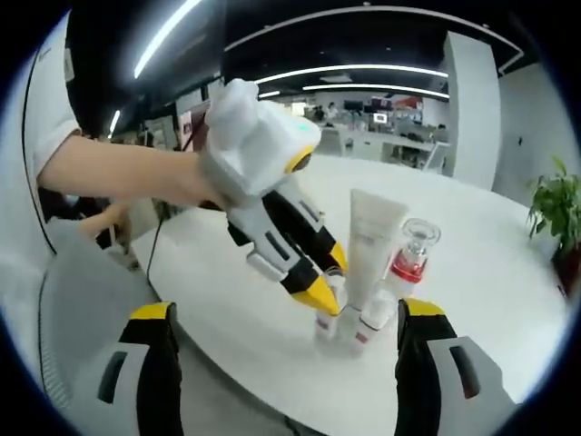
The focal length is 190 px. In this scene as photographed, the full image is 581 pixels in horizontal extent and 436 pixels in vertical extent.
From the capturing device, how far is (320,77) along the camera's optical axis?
3.90 metres

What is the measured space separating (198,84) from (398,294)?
0.77 meters

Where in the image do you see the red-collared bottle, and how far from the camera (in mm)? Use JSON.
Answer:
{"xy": [411, 250], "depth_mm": 154}

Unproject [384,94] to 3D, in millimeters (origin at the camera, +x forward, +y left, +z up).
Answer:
(3606, -2420, 3095)

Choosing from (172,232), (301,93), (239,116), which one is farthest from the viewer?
(301,93)

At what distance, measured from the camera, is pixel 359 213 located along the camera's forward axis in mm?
182

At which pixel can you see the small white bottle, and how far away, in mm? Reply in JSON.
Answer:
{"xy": [367, 332], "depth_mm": 160}

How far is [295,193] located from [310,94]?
530.7 cm

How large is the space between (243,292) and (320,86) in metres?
5.29

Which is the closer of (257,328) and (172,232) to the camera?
(257,328)

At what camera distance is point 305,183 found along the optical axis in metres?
0.75

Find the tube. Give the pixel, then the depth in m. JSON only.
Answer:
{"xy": [372, 242], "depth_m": 0.178}

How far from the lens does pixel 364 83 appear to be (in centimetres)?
362.8

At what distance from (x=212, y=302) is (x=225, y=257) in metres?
0.12

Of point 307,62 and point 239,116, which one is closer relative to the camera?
point 239,116

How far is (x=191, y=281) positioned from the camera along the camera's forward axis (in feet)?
1.10

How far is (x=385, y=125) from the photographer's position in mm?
3899

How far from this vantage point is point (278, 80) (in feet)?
13.69

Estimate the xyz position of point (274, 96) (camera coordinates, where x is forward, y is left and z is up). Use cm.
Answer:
(460.7, 35.9, 343.1)

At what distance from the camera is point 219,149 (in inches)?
4.51
